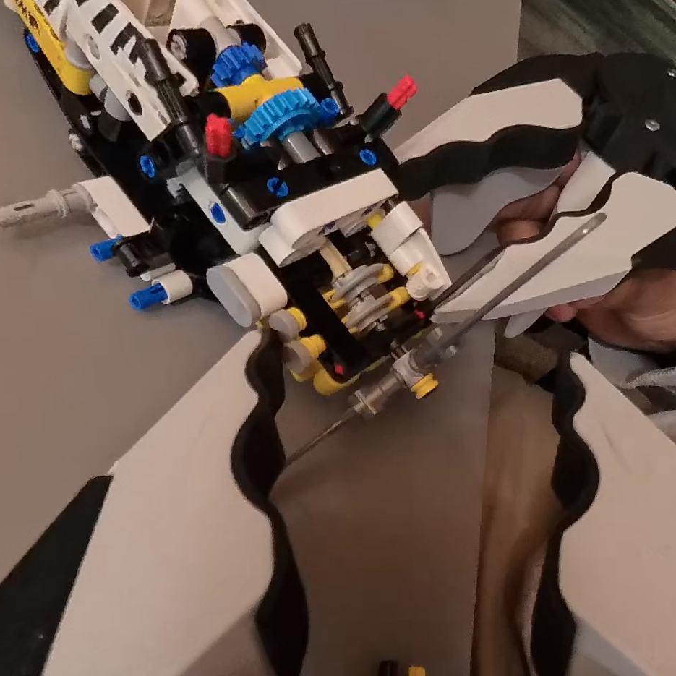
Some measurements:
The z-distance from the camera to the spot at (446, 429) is 8 in.
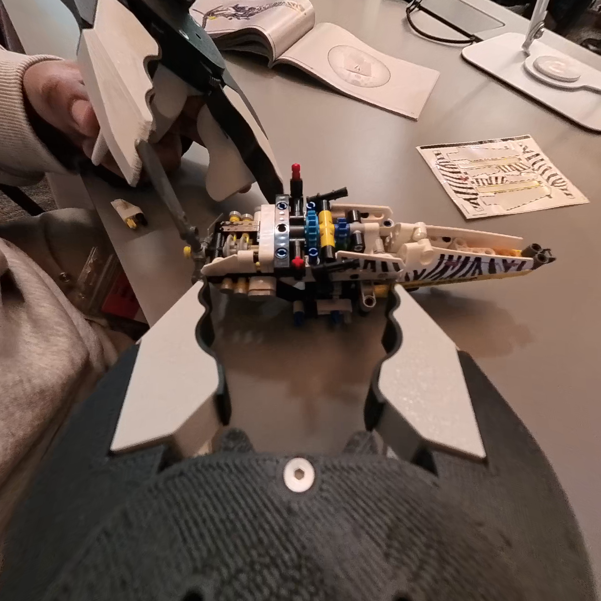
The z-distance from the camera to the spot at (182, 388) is 3 in.
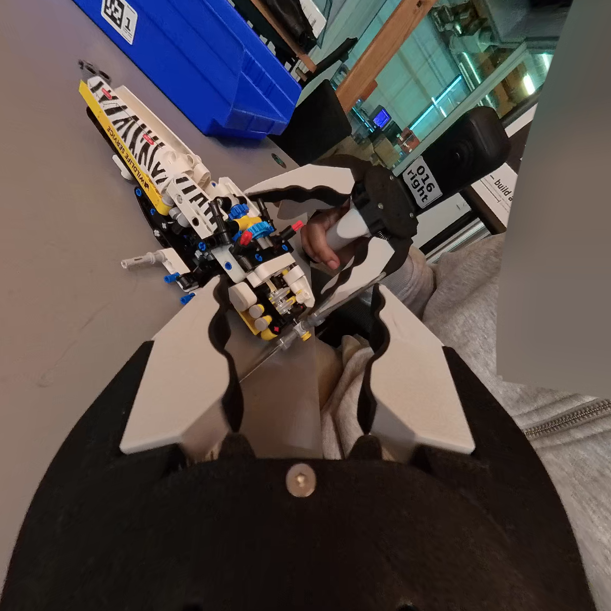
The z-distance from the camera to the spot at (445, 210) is 109 in.
